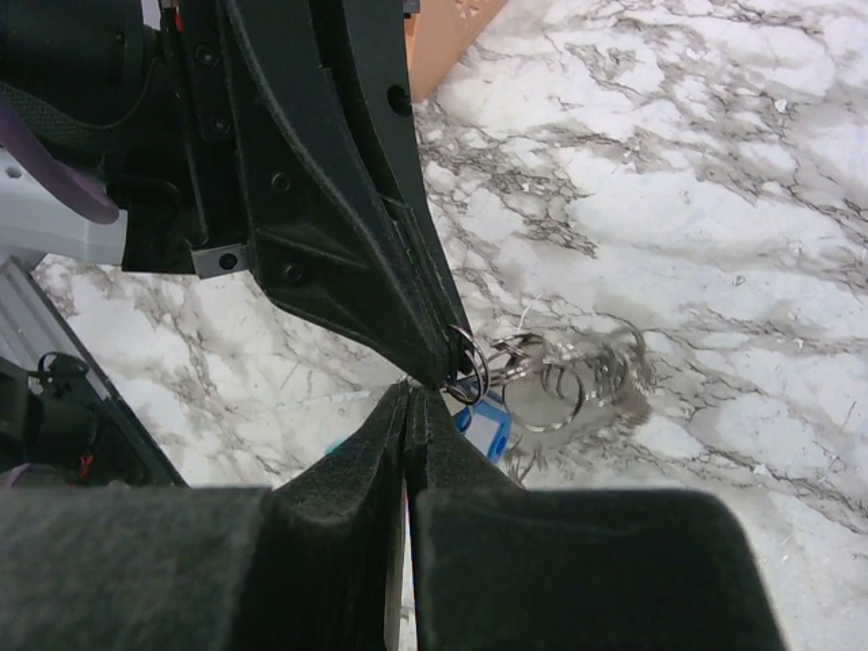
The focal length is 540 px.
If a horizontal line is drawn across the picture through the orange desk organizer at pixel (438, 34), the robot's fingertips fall below it.
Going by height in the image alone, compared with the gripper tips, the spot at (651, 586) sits lower.
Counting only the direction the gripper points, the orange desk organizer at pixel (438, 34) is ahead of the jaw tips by 0.441 m.
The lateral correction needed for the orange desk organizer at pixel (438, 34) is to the right.
